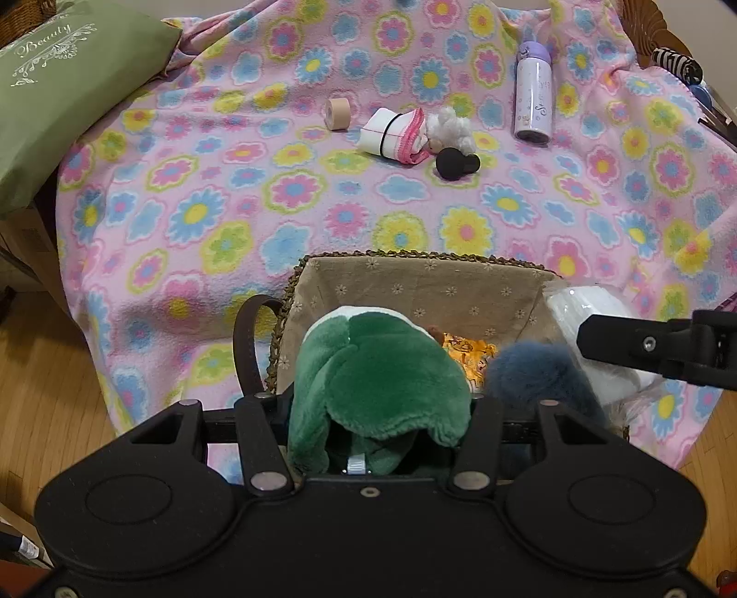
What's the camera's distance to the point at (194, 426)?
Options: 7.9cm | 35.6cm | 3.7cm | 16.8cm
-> 7.9cm
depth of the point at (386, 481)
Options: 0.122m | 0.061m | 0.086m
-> 0.061m
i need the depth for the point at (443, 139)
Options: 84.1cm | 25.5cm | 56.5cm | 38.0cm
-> 38.0cm
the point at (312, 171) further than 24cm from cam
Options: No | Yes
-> Yes
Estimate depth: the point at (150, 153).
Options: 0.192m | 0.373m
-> 0.373m
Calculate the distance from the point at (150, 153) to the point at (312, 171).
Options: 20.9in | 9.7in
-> 9.7in
